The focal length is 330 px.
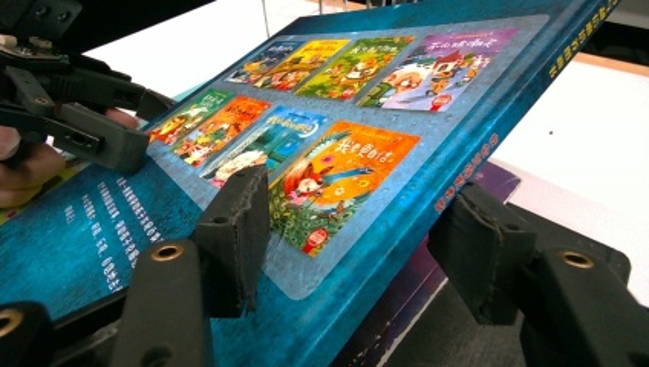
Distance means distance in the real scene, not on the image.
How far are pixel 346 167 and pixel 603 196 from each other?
243mm

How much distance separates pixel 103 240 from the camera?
0.488 ft

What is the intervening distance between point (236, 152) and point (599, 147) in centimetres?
29.6

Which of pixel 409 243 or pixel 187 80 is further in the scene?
pixel 187 80

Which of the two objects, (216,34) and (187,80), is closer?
(187,80)

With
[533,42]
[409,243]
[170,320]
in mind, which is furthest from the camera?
[533,42]

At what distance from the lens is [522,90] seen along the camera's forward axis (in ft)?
0.295

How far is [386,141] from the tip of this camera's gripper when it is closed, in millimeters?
25

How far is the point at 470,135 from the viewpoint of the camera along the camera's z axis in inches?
3.41

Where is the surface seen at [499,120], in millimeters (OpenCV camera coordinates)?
(46, -17, 87)

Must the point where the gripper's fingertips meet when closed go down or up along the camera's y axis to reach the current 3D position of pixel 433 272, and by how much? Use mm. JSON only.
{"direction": "down", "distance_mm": 36}

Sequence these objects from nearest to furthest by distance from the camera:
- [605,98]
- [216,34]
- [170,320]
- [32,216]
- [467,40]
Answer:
[170,320]
[467,40]
[32,216]
[605,98]
[216,34]

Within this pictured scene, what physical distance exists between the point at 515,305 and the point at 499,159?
227 millimetres

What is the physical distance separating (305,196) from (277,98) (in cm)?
9.5

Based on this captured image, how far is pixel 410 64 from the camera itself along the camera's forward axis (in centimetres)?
13.9

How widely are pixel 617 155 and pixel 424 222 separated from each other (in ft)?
0.950

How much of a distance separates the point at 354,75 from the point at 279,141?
53 millimetres

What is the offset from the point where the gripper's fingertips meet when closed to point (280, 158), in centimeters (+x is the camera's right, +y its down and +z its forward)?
(-2.5, -1.6, 1.3)

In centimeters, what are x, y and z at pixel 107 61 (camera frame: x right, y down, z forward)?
(-27.5, -15.5, 42.1)

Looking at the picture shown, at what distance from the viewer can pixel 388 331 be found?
14.0 centimetres

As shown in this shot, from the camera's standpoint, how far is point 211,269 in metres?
0.071

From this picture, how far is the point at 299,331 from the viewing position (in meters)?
0.069

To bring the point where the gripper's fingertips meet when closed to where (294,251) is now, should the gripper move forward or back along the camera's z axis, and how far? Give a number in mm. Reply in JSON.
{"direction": "back", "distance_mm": 28}

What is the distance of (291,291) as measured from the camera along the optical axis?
77 millimetres

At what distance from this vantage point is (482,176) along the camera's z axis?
197 mm

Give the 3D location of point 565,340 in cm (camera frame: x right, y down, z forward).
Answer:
(3.9, 2.5, 5.3)
